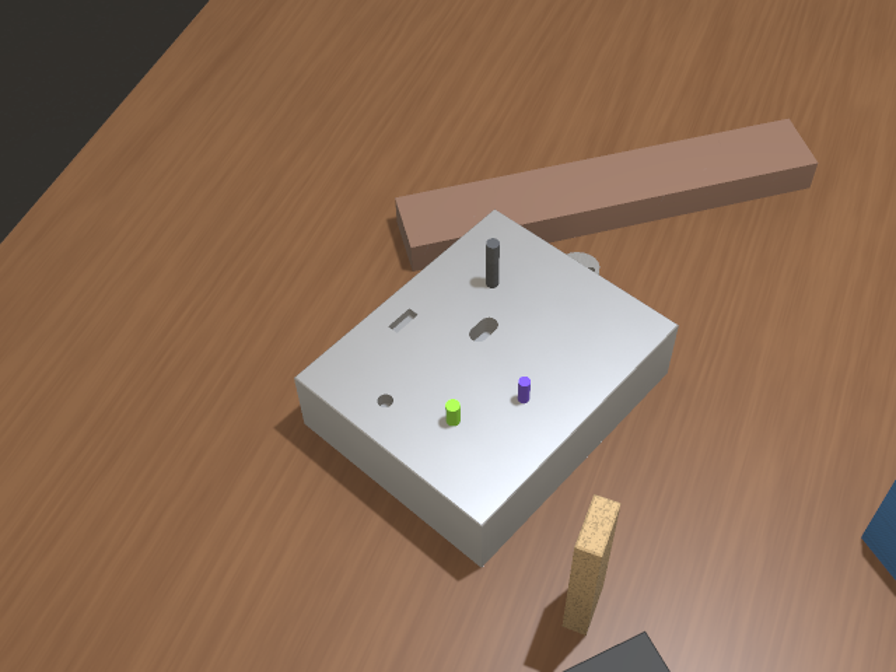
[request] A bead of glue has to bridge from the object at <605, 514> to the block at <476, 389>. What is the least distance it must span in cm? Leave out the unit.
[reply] 3.3
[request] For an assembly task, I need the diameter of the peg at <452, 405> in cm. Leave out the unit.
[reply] 0.6
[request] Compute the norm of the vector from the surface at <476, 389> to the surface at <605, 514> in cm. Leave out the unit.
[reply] 9.6
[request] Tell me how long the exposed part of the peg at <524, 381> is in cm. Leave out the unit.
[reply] 1.3
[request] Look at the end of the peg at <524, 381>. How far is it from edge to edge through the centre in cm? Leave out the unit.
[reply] 0.5
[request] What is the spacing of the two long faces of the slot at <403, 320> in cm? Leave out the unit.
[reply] 0.5
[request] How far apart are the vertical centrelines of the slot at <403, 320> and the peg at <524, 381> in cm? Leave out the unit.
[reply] 6.6
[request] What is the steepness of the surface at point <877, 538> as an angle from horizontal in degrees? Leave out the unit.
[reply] 90
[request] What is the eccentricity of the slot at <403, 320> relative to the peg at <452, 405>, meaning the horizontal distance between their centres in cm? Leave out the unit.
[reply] 5.7
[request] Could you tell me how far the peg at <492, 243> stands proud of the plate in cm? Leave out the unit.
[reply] 2.7
